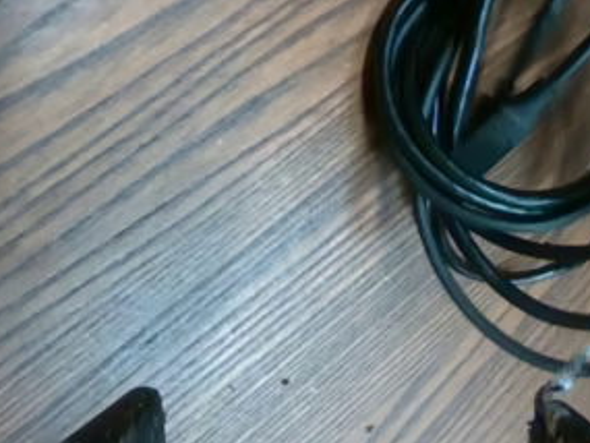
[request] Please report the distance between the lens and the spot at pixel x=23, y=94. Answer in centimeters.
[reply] About 14.7 centimeters.
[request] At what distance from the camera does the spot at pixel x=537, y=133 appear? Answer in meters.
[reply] Roughly 0.223 meters from the viewpoint.
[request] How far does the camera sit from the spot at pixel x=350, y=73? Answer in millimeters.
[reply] Its depth is about 181 millimeters.
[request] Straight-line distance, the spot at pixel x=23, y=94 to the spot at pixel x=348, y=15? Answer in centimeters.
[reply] About 8.1 centimeters apart.
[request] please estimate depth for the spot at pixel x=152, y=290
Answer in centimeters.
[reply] I'd estimate 18.0 centimeters.
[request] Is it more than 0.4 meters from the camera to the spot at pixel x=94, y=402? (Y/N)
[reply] N
